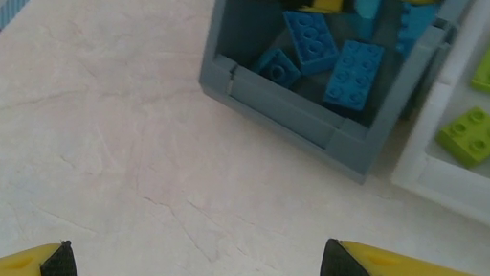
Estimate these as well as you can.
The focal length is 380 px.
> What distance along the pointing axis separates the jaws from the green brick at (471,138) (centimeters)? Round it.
16 centimeters
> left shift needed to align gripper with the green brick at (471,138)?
Nope
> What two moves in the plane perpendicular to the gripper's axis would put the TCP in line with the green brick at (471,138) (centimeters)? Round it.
20 centimeters right and 6 centimeters down
